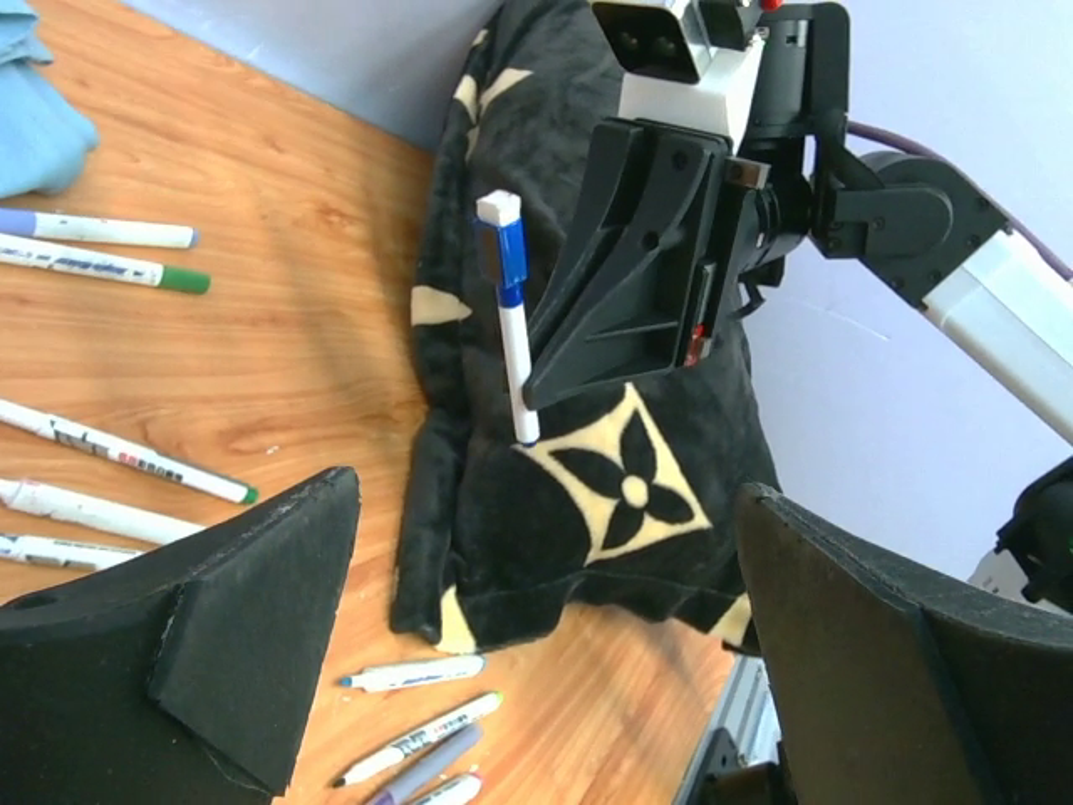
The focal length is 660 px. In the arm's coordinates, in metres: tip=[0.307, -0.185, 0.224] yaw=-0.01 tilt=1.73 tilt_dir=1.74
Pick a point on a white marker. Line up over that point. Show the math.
White marker: at (51, 426)
Going straight down, the gripper lands at: (90, 765)
Gap right in the picture ≈ -0.087 m
Gap up in the picture ≈ 0.102 m
Picture right, in the arm's axes = (cos(yaw), sin(yaw)) = (cos(-0.01), sin(-0.01)) = (1.000, -0.010)
Picture up, in the arm's axes = (-sin(yaw), cos(yaw)) = (0.010, 1.000)
Move = gap right × picture right + gap up × picture up = -0.087 × (1.000, -0.010) + 0.102 × (0.010, 1.000) = (-0.086, 0.103) m
New position = tip + move = (0.307, -0.185) + (-0.086, 0.103) = (0.221, -0.082) m
Length of the move = √((-0.086)² + 0.103²) = 0.134 m
Already lined up (within 0.02 m)? 0.134 ≥ 0.02, so no
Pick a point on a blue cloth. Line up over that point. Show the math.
Blue cloth: at (46, 141)
Going straight down, the gripper lands at: (90, 765)
Gap right in the picture ≈ -0.176 m
Gap up in the picture ≈ 0.216 m
Picture right, in the arm's axes = (cos(yaw), sin(yaw)) = (cos(-0.01), sin(-0.01)) = (1.000, -0.010)
Picture up, in the arm's axes = (-sin(yaw), cos(yaw)) = (0.010, 1.000)
Move = gap right × picture right + gap up × picture up = -0.176 × (1.000, -0.010) + 0.216 × (0.010, 1.000) = (-0.174, 0.218) m
New position = tip + move = (0.307, -0.185) + (-0.174, 0.218) = (0.133, 0.033) m
Length of the move = √((-0.174)² + 0.218²) = 0.279 m
Already lined up (within 0.02 m)? 0.279 ≥ 0.02, so no
